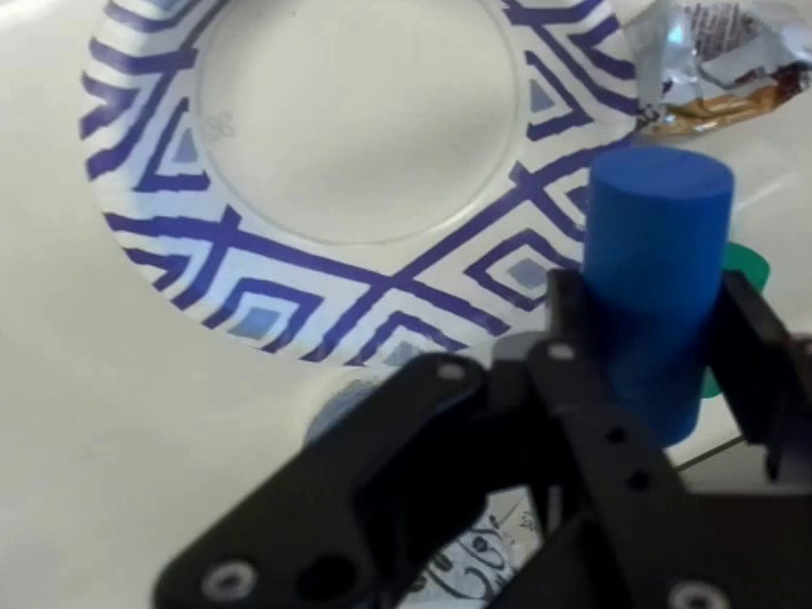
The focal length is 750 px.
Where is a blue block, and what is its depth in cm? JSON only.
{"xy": [657, 229], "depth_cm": 14.7}
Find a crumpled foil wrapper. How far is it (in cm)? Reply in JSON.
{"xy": [728, 60], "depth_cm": 23.6}
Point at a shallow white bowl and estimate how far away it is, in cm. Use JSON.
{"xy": [348, 96], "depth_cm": 23.1}
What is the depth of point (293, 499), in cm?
9.0
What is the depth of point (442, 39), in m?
0.229
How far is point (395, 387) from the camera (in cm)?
11.4
